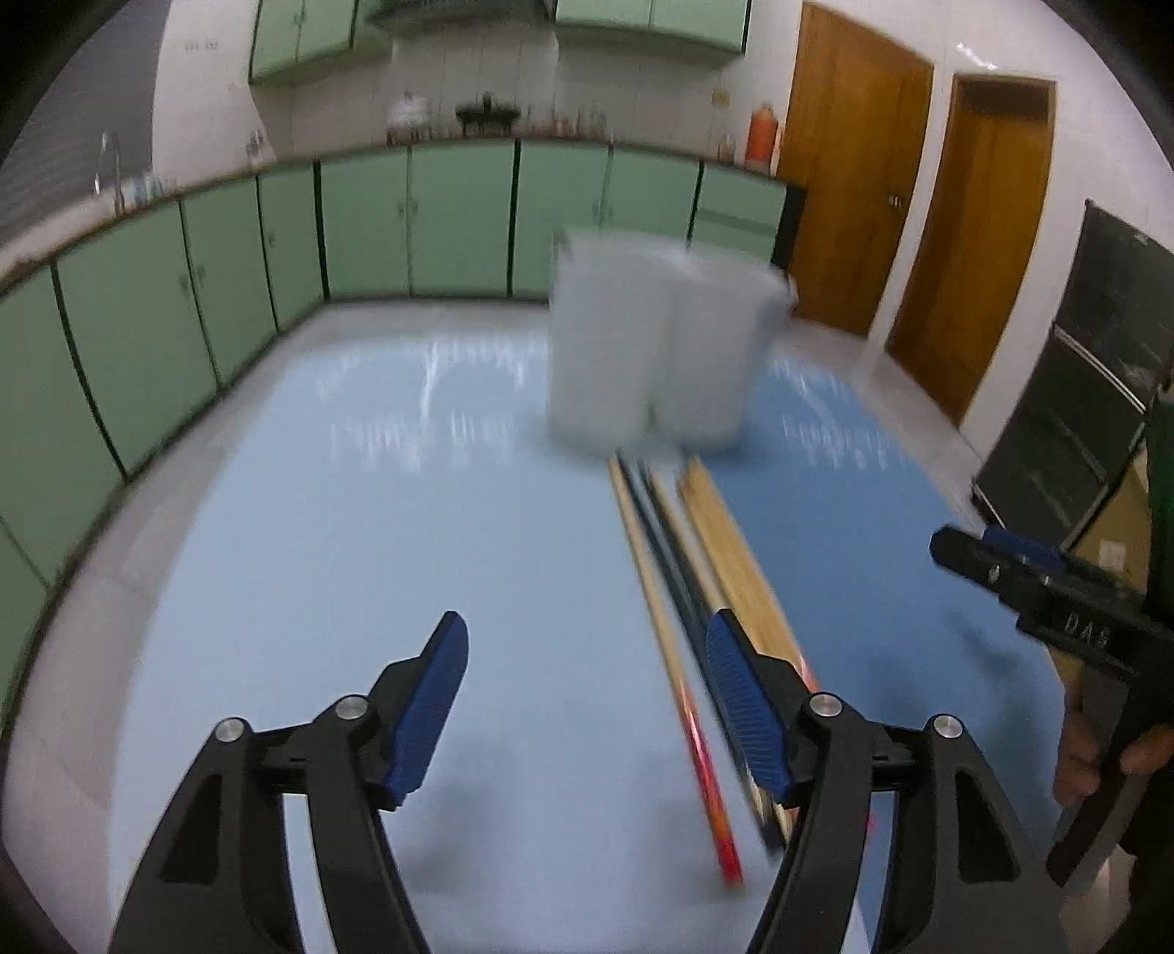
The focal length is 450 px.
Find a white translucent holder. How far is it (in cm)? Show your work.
Position in the image: (654, 353)
Edge pixels: (551, 337), (664, 348)
Size in the image = √((664 - 551)² + (348 - 337)²) = 114 px
Actual size ≈ 6.8 cm
Distance = focal length × actual size / size in the image = 450 × 6.8 / 114 = 26.8 cm
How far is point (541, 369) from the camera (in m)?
0.358
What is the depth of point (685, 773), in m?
0.148
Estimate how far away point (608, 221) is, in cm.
157.8
